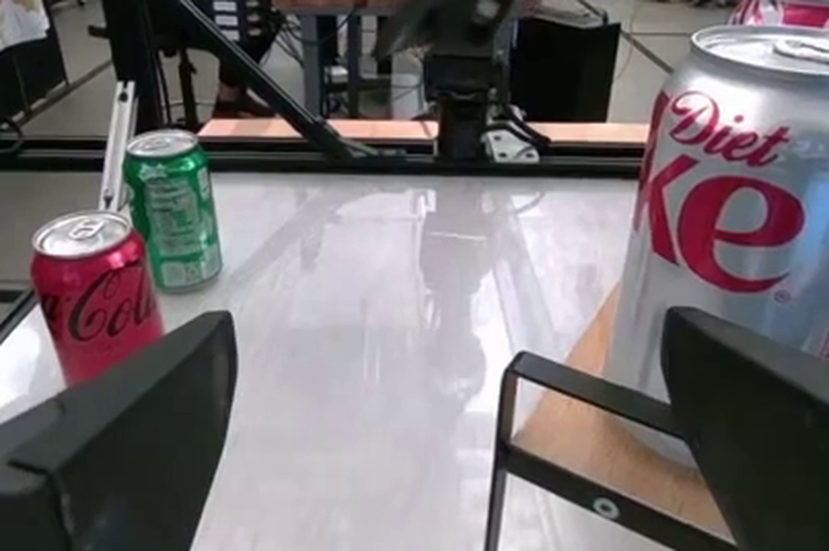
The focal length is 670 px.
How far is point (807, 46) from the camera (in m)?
0.168
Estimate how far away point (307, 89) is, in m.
2.710
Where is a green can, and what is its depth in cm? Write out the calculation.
Pixel: (173, 210)
Edges: (158, 133), (189, 288)
Size in pixels = √((189 - 158)² + (288 - 133)²) = 158 px
Physical size ≈ 13.1 cm
Depth = focal length · physical size / size in pixels = 670 · 13.1 / 158 = 55.6 cm
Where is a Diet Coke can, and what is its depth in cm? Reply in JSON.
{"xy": [795, 118], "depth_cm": 14.7}
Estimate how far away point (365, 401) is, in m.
0.462
